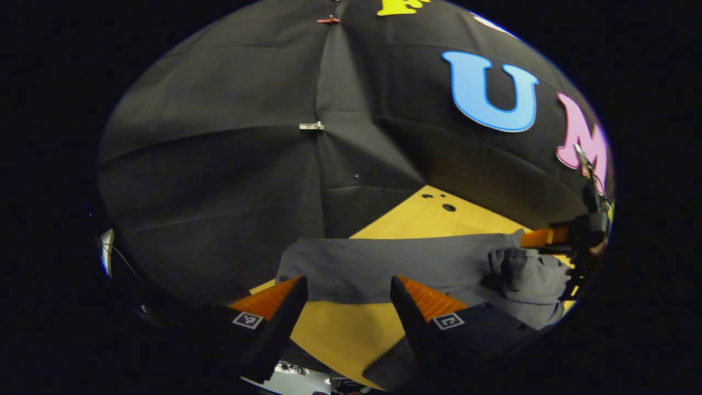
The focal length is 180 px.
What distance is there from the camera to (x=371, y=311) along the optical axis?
224 mm

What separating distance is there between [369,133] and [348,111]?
0.454 feet

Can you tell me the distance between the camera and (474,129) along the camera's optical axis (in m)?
0.426

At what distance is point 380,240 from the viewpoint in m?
0.377

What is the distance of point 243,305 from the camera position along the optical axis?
0.268 feet

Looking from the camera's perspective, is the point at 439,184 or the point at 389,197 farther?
the point at 389,197

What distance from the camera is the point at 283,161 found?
1.972ft

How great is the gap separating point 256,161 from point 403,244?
1.778 ft

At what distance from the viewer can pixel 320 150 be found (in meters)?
0.680

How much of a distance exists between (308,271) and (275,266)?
1.640ft

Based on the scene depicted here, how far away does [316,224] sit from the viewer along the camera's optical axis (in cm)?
77.3

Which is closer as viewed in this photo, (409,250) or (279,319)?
(279,319)

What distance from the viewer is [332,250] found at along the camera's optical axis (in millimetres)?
337

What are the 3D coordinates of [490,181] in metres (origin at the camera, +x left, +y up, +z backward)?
(-0.514, 0.082, -0.492)

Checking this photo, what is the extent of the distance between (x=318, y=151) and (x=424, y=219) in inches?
19.40

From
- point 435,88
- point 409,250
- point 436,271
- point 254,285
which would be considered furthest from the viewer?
point 254,285

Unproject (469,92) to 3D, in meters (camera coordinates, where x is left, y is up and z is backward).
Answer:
(-0.370, 0.382, -0.346)

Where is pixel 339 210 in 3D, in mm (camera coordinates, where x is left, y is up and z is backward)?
(50, -49, -798)

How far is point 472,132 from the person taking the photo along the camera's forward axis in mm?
436

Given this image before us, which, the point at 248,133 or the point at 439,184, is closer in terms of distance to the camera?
the point at 248,133

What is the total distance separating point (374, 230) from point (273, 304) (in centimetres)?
35.9

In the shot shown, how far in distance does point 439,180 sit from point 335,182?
443 millimetres

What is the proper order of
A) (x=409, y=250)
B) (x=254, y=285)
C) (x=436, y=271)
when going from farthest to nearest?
(x=254, y=285) > (x=409, y=250) > (x=436, y=271)
